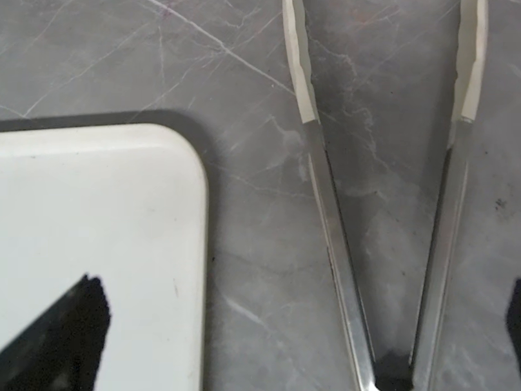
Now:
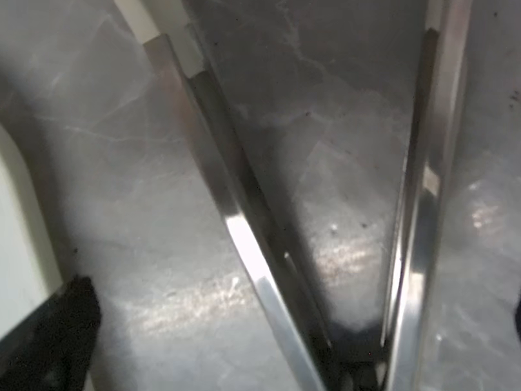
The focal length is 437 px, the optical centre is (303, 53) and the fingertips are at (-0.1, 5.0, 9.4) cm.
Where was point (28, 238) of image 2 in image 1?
[200, 232]
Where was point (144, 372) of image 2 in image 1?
[235, 366]
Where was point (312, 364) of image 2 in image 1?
[366, 351]
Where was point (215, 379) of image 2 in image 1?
[284, 381]
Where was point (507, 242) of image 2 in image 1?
[496, 303]
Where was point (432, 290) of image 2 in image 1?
[446, 330]
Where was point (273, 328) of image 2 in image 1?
[340, 328]
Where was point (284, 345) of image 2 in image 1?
[349, 334]
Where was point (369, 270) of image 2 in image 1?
[403, 305]
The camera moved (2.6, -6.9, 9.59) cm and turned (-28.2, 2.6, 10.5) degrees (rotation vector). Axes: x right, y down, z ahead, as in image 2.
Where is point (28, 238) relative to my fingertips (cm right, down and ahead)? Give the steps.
In image 1: (200, 232)
Lens distortion: small
With the camera's turn undone = (200, 232) rotated by (28.2, -2.6, -10.5) degrees = (201, 26)
Shift in y = 26 - 238 = -212 px
Pixels from centre = 26 - 53 = -27 px
Depth = (focal length * move down - pixels from centre * move ahead) / shift = (437 * (-6.9) - (-27) * 9.59) / (-212) = (-3015.3 - (-258.93)) / (-212) = -2756.37 / (-212) = 13.0 cm
Right of the camera ~ -8.3 cm
Down from the camera ~ 5.2 cm
From the fingertips = (right, down, depth) - fingertips = (-8.3, 5.2, 13.0) - (-0.1, 5.0, 9.4) = (-8.2, 0.2, 3.6) cm
Would the fingertips close on that exact spot? no
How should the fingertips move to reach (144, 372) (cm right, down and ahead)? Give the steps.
In image 1: (235, 366)
Lens distortion: small
With the camera's turn undone = (235, 366) rotated by (28.2, -2.6, -10.5) degrees = (259, 119)
Shift in y = 119 - 372 = -253 px
Pixels from centre = 119 - 53 = 66 px
Depth = (focal length * move down - pixels from centre * move ahead) / shift = (437 * (-6.9) - 66 * 9.59) / (-253) = (-3015.3 - 632.94) / (-253) = -3648.24 / (-253) = 14.4 cm
Right of the camera ~ -5.3 cm
Down from the camera ~ 9.9 cm
From the fingertips = (right, down, depth) - fingertips = (-5.3, 9.9, 14.4) - (-0.1, 5.0, 9.4) = (-5.2, 4.9, 5.0) cm
Would the fingertips close on that exact spot? no
